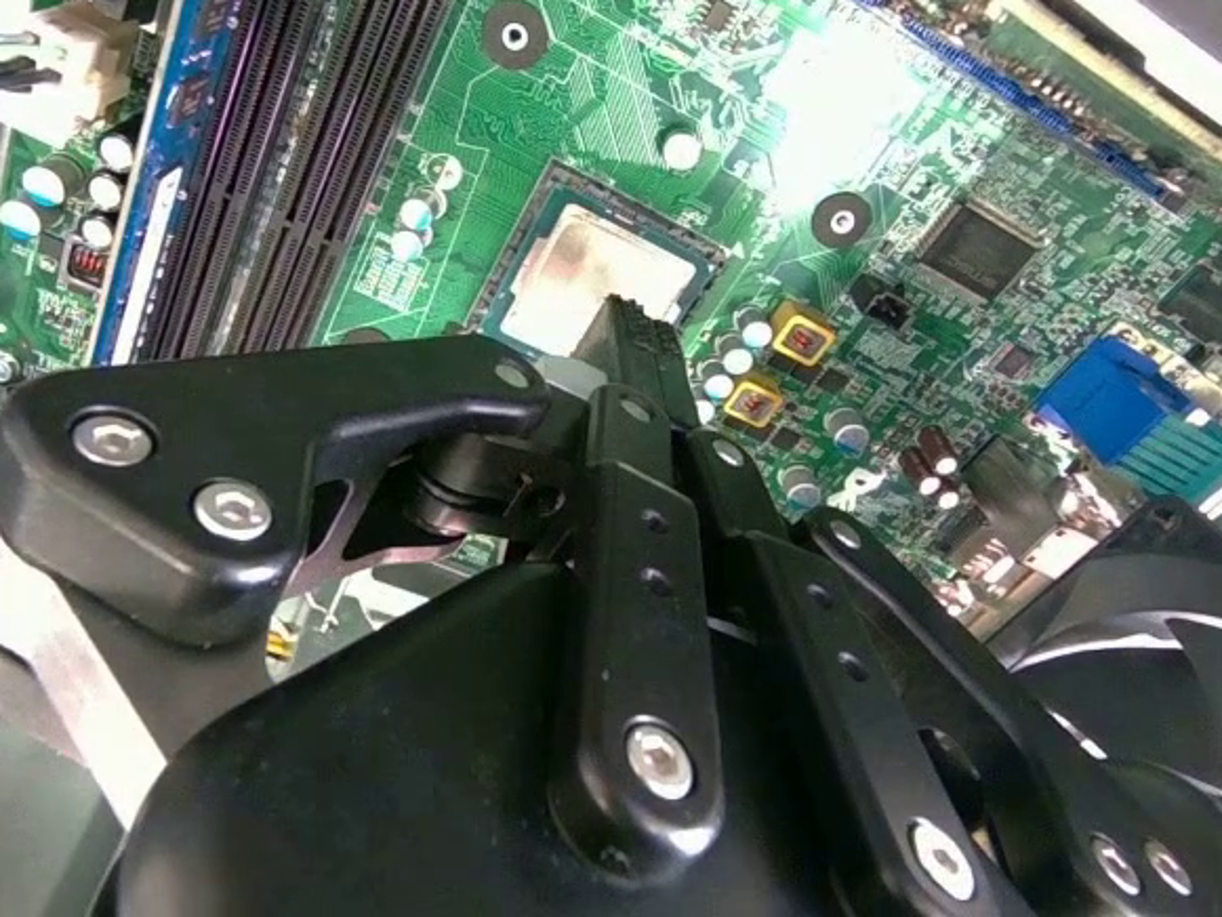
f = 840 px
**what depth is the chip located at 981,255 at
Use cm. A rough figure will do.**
17 centimeters

